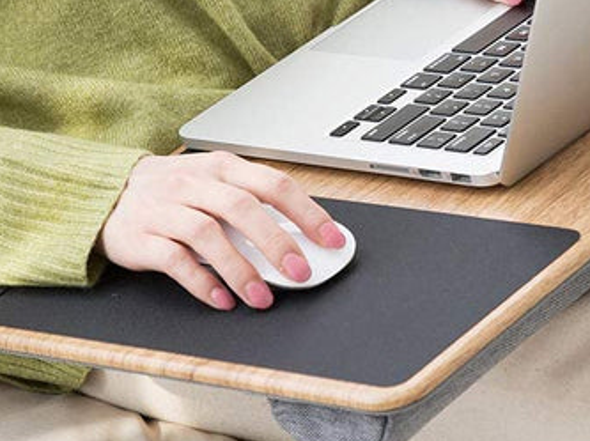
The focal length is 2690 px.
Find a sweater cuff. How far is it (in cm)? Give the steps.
Position in the image: (57, 209)
Edge pixels: (15, 280), (107, 146)
Span in pixels = √((107 − 15)² + (280 − 146)²) = 163 px
Real span ≈ 9.6 cm
Distance from the camera = focal length × real span / span in pixels = 2690 × 9.6 / 163 = 158.4 cm
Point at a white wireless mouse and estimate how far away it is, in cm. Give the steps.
Position in the image: (305, 245)
Edge pixels: (204, 263), (353, 259)
Span in pixels = √((353 − 204)² + (263 − 259)²) = 149 px
Real span ≈ 8.3 cm
Distance from the camera = focal length × real span / span in pixels = 2690 × 8.3 / 149 = 149.8 cm
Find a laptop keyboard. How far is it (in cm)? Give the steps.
Position in the image: (454, 94)
Edge pixels: (332, 135), (530, 30)
Span in pixels = √((530 − 332)² + (135 − 30)²) = 224 px
Real span ≈ 13.8 cm
Distance from the camera = focal length × real span / span in pixels = 2690 × 13.8 / 224 = 165.7 cm
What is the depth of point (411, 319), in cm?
143.1
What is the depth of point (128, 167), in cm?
159.2
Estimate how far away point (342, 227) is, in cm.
151.6
